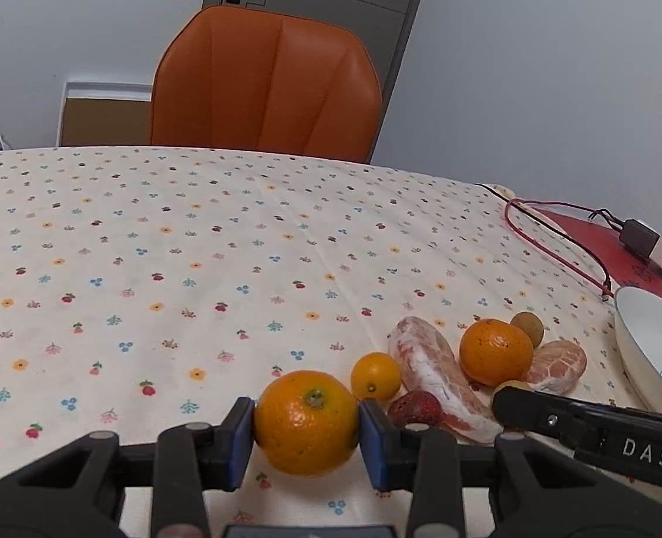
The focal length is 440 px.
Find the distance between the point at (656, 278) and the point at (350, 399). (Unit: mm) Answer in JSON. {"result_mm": 680}
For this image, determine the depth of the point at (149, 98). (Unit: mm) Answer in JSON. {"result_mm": 1491}
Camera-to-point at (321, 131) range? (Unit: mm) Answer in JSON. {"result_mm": 935}
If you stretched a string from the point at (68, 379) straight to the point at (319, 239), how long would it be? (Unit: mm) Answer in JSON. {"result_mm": 215}
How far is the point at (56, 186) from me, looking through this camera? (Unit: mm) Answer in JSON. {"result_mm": 312}
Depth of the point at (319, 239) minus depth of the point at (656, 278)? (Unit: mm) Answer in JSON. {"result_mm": -230}
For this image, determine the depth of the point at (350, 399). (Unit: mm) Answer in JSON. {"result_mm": 140}
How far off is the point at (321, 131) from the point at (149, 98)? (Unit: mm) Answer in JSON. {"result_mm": 940}
